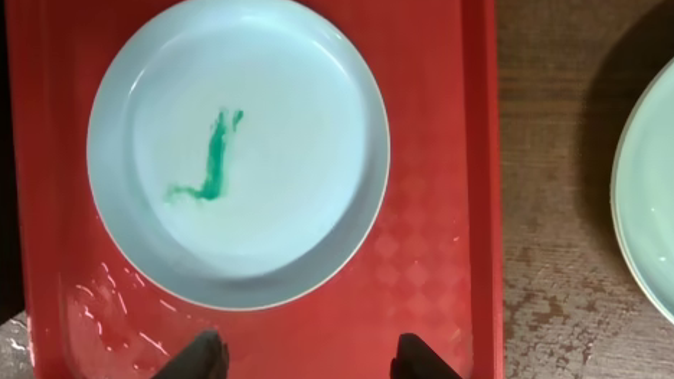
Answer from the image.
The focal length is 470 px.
the red tray seen at <439, 301> fingertip range	19.9cm
